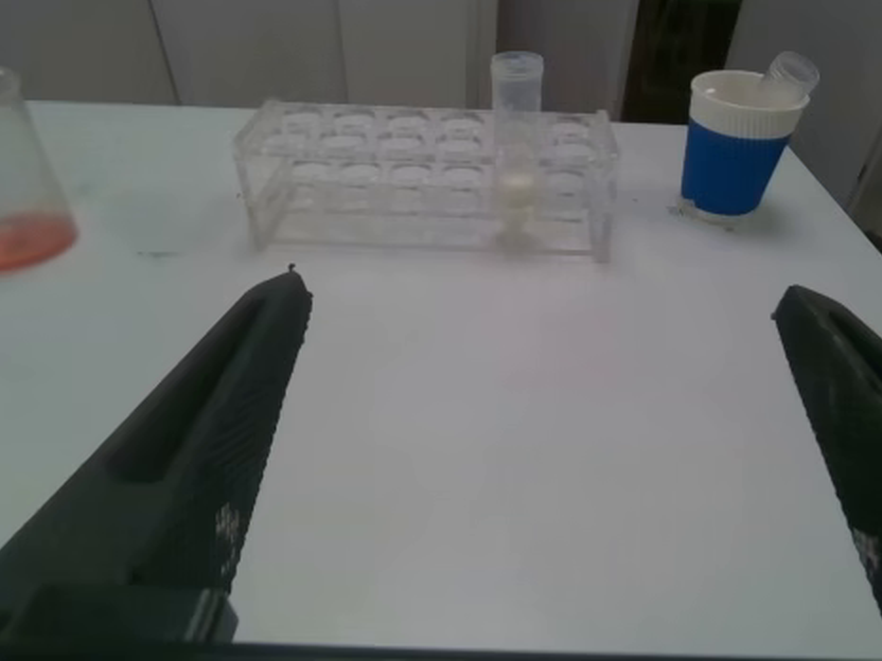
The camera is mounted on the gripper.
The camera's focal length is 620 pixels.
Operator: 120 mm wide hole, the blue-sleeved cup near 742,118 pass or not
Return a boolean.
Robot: True
